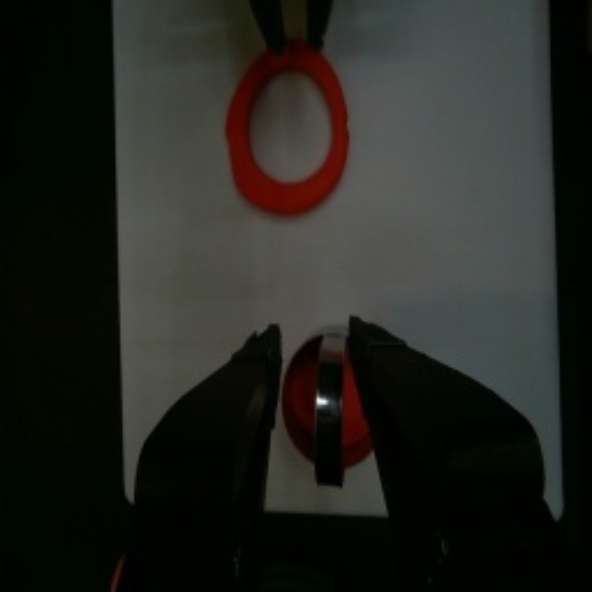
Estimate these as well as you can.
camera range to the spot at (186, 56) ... 9 in
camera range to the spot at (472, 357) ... 8 in
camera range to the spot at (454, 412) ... 3 in
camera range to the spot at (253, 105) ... 9 in
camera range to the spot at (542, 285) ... 8 in
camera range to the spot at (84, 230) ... 10 in
